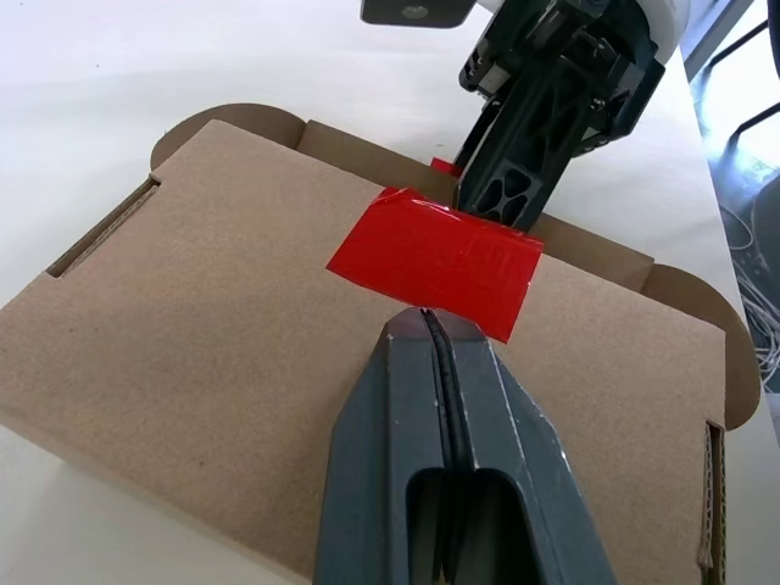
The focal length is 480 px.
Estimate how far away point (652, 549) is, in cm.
8.4
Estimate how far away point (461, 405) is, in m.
0.064
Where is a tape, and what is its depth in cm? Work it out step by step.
Pixel: (438, 263)
Opposite edges: (354, 225), (525, 292)
Apparent span = sqrt((525 - 354)^2 + (292 - 225)^2) = 184 px
Actual span ≈ 4.4 cm
Depth = focal length * actual span / apparent span = 480 * 4.4 / 184 = 11.5 cm
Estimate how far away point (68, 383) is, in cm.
8.7
